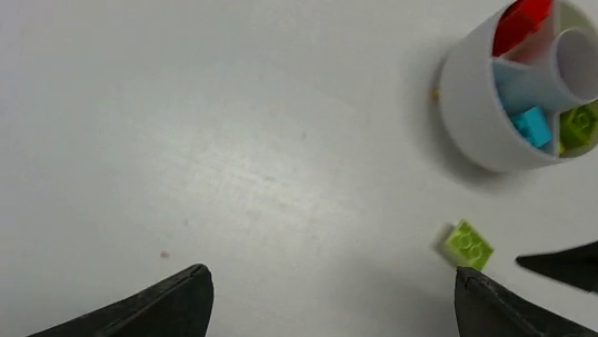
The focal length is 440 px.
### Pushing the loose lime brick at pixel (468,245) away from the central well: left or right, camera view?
Left

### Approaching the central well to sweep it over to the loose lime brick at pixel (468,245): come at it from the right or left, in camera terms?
Right

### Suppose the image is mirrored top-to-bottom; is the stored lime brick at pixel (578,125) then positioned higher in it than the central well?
Yes

